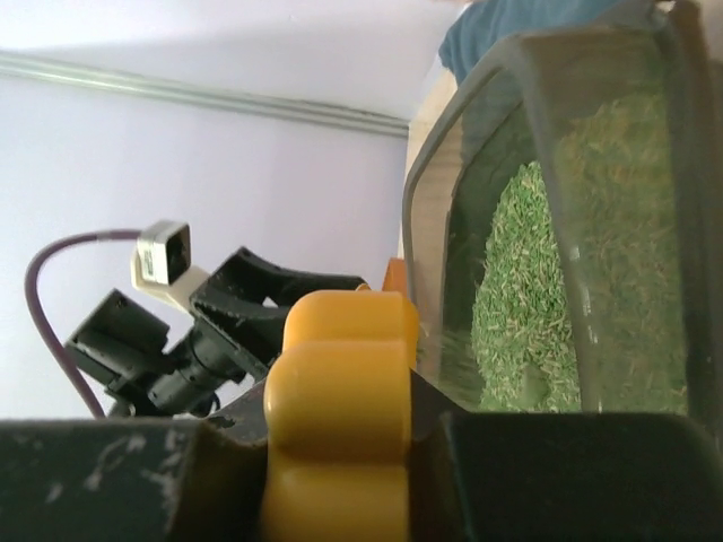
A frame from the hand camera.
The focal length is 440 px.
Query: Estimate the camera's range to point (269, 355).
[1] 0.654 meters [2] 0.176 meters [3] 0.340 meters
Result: [3]
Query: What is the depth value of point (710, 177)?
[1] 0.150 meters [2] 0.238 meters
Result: [1]
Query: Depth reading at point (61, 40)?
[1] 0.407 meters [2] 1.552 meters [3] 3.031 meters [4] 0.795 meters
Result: [4]
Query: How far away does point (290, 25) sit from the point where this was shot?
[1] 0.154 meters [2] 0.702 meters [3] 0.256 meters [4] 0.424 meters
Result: [2]
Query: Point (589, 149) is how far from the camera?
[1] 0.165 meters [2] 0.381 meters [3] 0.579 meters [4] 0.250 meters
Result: [1]
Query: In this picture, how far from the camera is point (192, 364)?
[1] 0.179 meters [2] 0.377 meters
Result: [2]
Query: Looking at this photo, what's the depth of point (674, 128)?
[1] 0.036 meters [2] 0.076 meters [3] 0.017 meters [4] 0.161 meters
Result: [4]
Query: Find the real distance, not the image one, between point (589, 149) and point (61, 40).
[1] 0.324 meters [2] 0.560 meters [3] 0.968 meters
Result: [3]
